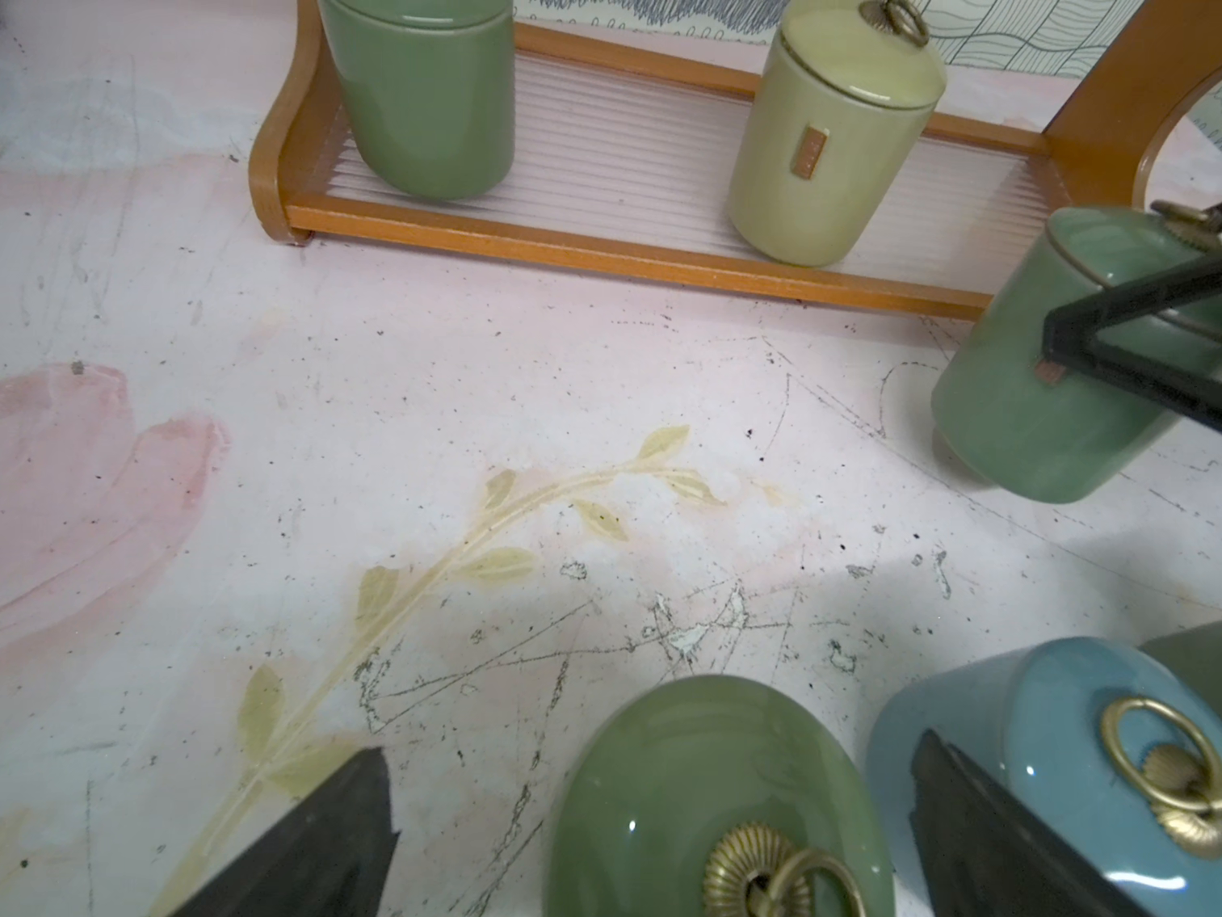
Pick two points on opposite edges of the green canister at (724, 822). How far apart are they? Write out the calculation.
True span ≈ 7.0 cm
Endpoints: (556, 822), (878, 822)
Span in pixels = 878 - 556 = 322 px
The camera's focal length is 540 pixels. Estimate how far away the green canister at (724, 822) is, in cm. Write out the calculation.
Depth = focal length · true span / span in pixels = 540 · 7.0 / 322 = 11.7 cm
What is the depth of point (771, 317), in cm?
29.8
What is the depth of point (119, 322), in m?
0.222
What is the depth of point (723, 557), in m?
0.228
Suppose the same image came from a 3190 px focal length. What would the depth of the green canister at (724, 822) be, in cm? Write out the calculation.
Depth = focal length · true span / span in pixels = 3190 · 7.0 / 322 = 69.3 cm
